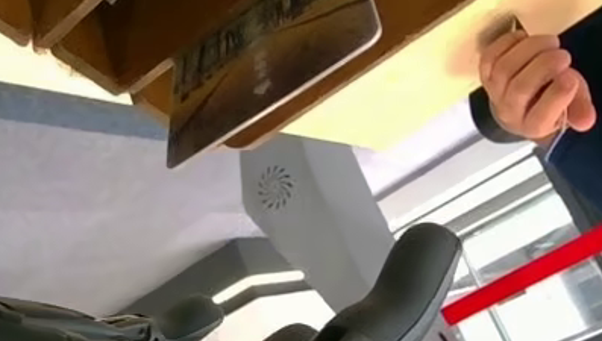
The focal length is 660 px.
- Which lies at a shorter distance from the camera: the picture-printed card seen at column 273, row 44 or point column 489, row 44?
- the picture-printed card seen at column 273, row 44
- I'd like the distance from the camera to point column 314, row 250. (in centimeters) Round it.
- about 117cm
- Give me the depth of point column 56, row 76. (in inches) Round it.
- about 13in
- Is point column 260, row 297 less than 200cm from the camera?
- nope
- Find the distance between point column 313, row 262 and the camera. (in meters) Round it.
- about 1.17m
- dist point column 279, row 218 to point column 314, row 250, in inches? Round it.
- about 4in
